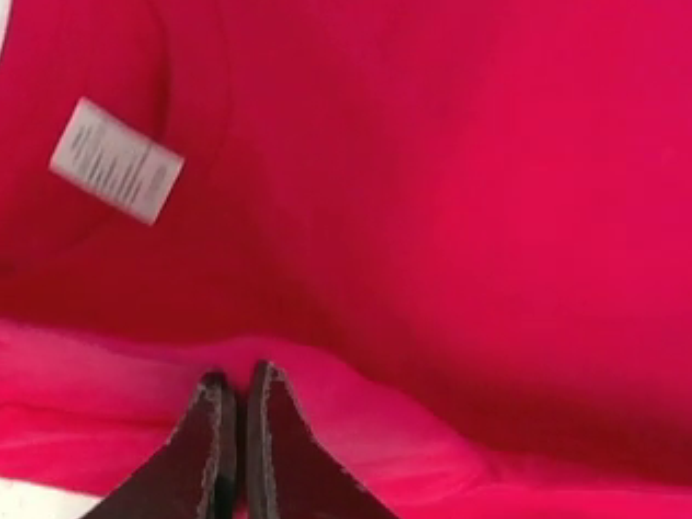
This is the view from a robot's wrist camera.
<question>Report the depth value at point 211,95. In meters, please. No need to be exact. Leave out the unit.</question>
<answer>0.30</answer>
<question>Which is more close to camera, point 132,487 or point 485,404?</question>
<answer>point 132,487</answer>
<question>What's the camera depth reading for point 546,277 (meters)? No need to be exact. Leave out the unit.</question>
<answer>0.36</answer>
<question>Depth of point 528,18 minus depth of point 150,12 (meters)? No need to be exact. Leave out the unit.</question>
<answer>0.05</answer>
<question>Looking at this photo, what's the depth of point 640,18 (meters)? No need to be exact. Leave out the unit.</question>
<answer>0.35</answer>
